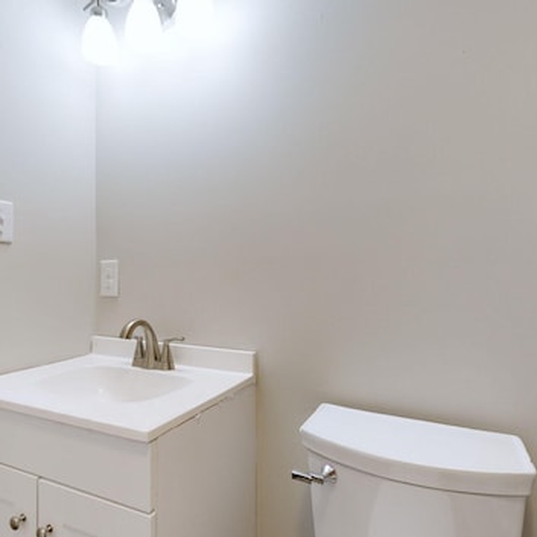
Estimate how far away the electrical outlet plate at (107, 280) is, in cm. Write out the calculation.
Endpoints: (109, 259), (109, 297)
Physical span ~ 13.0 cm
Apparent span = 297 - 259 = 38 px
Focal length ~ 410 px
Depth = focal length * physical span / apparent span = 410 * 13.0 / 38 = 140.3 cm
